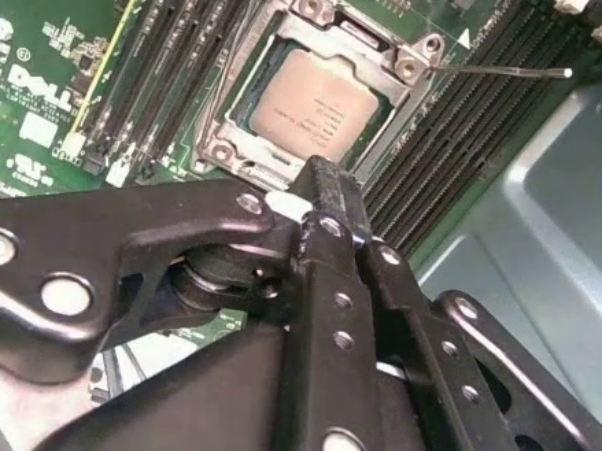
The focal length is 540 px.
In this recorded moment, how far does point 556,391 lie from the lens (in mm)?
105

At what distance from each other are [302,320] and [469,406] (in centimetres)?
2.8

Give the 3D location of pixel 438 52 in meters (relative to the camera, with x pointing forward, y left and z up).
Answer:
(0.222, -0.056, 0.071)

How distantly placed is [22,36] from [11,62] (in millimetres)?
12

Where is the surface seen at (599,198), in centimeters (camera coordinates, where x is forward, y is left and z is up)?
(20.3, -11.1, 1.0)

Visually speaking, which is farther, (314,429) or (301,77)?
(301,77)

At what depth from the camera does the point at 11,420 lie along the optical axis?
6.2cm

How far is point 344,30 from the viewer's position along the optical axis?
211mm

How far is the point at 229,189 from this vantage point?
0.372 ft

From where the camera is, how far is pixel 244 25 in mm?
212

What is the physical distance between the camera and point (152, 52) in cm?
21.3

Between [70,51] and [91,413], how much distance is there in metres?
0.190

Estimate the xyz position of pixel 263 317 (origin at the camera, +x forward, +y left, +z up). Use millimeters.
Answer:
(111, 8, -19)

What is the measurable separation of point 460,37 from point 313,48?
6.1 centimetres

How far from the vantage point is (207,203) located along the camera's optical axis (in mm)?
105

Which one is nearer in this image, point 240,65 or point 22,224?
point 22,224

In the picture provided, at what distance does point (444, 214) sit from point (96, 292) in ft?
0.695

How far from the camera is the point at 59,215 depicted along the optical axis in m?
0.081

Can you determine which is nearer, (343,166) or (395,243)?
(343,166)

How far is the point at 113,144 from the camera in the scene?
0.226m

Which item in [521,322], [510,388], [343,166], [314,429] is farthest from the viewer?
[343,166]

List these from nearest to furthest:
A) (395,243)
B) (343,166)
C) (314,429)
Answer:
(314,429) < (343,166) < (395,243)

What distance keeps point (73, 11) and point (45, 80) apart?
31 mm
